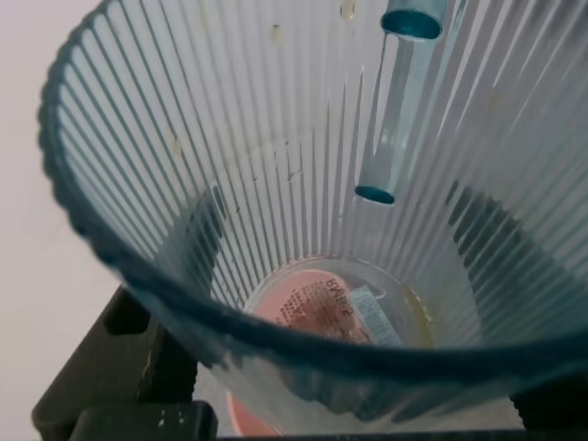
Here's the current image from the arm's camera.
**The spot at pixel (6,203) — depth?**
16.8 in.

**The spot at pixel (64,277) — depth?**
17.1 in.

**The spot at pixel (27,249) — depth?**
16.8 in.

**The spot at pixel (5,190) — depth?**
16.9 in.

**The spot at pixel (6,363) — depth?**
17.2 in.

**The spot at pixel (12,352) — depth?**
17.2 in.

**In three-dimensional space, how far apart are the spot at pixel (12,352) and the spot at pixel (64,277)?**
4.0 in.

